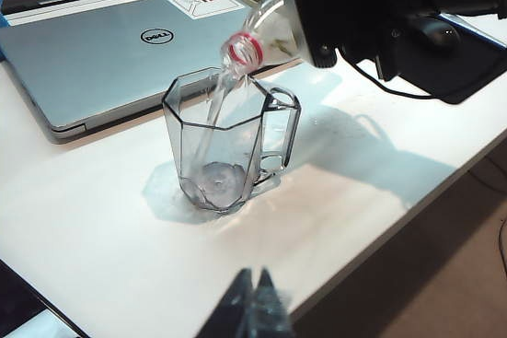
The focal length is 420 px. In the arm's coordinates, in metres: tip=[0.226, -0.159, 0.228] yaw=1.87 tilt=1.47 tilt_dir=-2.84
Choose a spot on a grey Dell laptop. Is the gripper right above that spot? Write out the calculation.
Grey Dell laptop: pixel (94, 68)
Going straight down, the gripper lands: below the image
Error right in the image: about -0.211 m
Error up in the image: about 0.356 m
Image right, in the arm's axes = (cos(yaw), sin(yaw)) = (cos(1.87), sin(1.87)) = (-0.295, 0.956)
Image up, in the arm's axes = (-sin(yaw), cos(yaw)) = (-0.956, -0.295)
Move = error right * image right + error up * image up = -0.211 * (-0.295, 0.956) + 0.356 * (-0.956, -0.295) = (-0.278, -0.307) m
Target = tip + move = (0.226, -0.159) + (-0.278, -0.307) = (-0.052, -0.466) m
Length of the move = sqrt((-0.278)^2 + (-0.307)^2) = 0.414 m
Lined up (within 0.02 m)? 0.414 >= 0.02, so no
